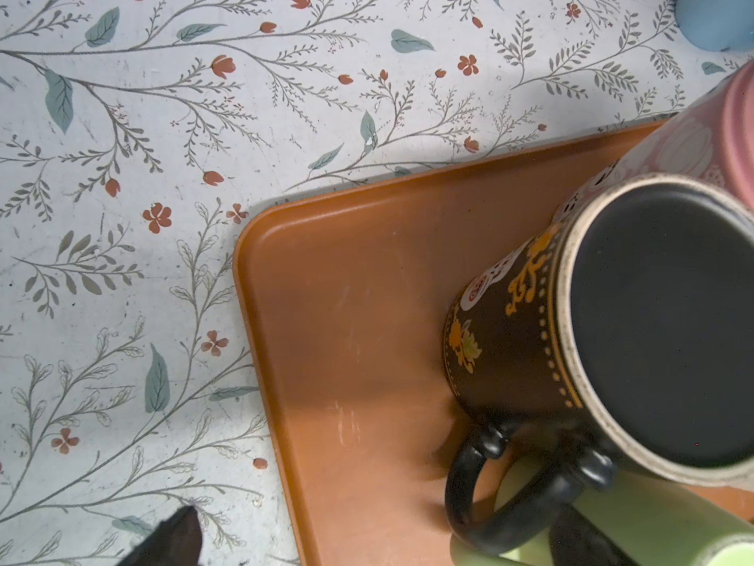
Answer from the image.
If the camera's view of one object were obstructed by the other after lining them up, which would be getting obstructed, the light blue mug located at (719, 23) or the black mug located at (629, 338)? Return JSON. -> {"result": "the light blue mug"}
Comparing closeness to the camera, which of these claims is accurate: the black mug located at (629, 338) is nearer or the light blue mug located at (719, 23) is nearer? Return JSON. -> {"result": "the black mug is nearer"}
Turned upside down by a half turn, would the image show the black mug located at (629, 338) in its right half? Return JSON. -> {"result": "no"}
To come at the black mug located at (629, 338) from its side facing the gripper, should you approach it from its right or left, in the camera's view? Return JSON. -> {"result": "left"}
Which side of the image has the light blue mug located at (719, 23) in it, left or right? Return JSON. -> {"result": "right"}
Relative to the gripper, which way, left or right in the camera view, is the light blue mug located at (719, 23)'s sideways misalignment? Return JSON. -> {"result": "right"}
